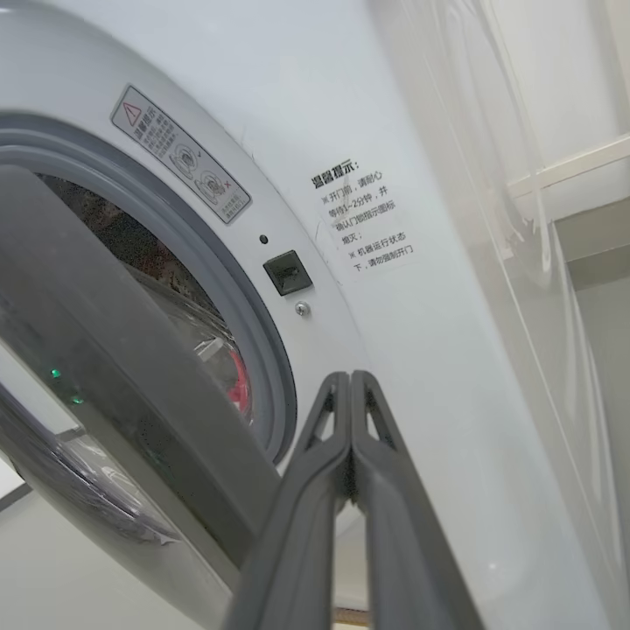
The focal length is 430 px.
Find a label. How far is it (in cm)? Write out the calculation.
Position in the image: (139, 116)
Opposite edges: (119, 100), (242, 209)
Size in the image = sqrt((242 - 119)^2 + (209 - 100)^2) = 164 px
Real size: about 8.0 cm
Depth = focal length * real size / size in the image = 430 * 8.0 / 164 = 21.0 cm
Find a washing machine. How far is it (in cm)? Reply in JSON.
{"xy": [120, 195], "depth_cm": 23.7}
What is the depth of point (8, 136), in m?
0.246
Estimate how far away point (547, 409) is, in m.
0.231
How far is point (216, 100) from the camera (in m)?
0.172
